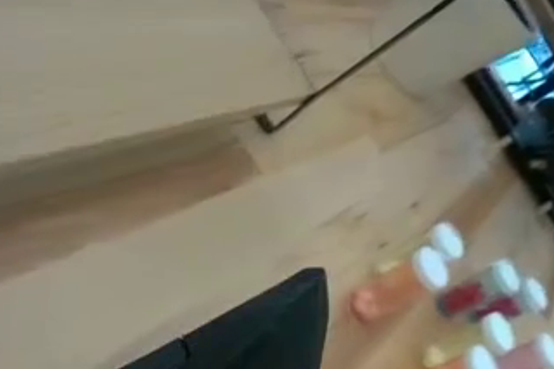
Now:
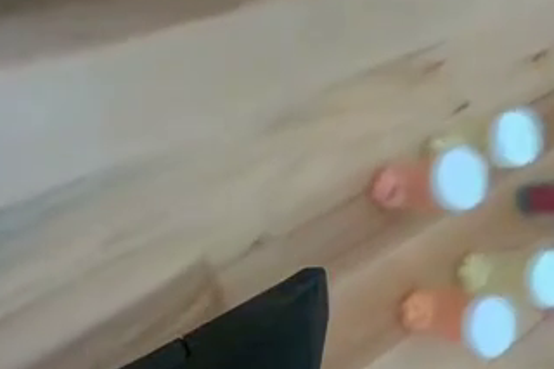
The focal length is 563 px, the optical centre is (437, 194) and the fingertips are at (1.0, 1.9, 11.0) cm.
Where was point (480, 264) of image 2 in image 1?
[435, 351]
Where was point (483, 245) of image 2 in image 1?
[431, 339]
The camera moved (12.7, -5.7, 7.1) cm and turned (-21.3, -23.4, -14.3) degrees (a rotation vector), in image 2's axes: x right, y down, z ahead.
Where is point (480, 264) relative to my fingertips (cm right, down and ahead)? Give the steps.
Same point in image 1: (435, 351)
Lens distortion: small
With the camera's turn undone = (435, 351) rotated by (21.3, 23.4, 14.3) degrees = (659, 165)
Shift in x = 659 - 480 = 179 px
Pixels from centre = 659 - 437 = 222 px
Depth = (focal length · move right - pixels from centre · move ahead) / shift = (563 · 12.7 - 222 · 7.1) / 179 = (7150.1 - 1576.2) / 179 = 5573.9 / 179 = 31.1 cm
Right of the camera = (x - centre x) · depth / focal length = (480 - 437) · 31.1 / 563 = 2.4 cm
Down from the camera = (y - centre y) · depth / focal length = (264 - 194) · 31.1 / 563 = 3.9 cm
Offset = (right, down, depth) - fingertips = (2.4, 3.9, 31.1) - (1.0, 1.9, 11.0) = (1.4, 2.0, 20.1) cm
Would closing now pinch that exact spot? no
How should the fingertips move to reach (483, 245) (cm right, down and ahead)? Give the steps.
Same point in image 1: (431, 339)
Lens distortion: small
With the camera's turn undone = (431, 339) rotated by (21.3, 23.4, 14.3) degrees = (659, 152)
Shift in x = 659 - 483 = 176 px
Pixels from centre = 659 - 437 = 222 px
Depth = (focal length · move right - pixels from centre · move ahead) / shift = (563 · 12.7 - 222 · 7.1) / 176 = (7150.1 - 1576.2) / 176 = 5573.9 / 176 = 31.7 cm
Right of the camera = (x - centre x) · depth / focal length = (483 - 437) · 31.7 / 563 = 2.6 cm
Down from the camera = (y - centre y) · depth / focal length = (245 - 194) · 31.7 / 563 = 2.9 cm
Offset = (right, down, depth) - fingertips = (2.6, 2.9, 31.7) - (1.0, 1.9, 11.0) = (1.6, 1.0, 20.7) cm
Would closing now pinch that exact spot? no
